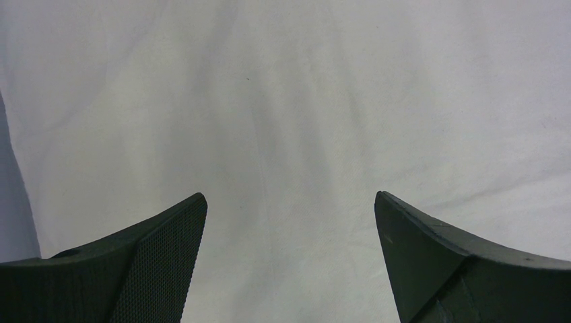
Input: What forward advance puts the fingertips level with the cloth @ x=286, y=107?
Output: About 13.3 cm
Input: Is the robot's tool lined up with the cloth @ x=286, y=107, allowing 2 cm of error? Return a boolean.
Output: False
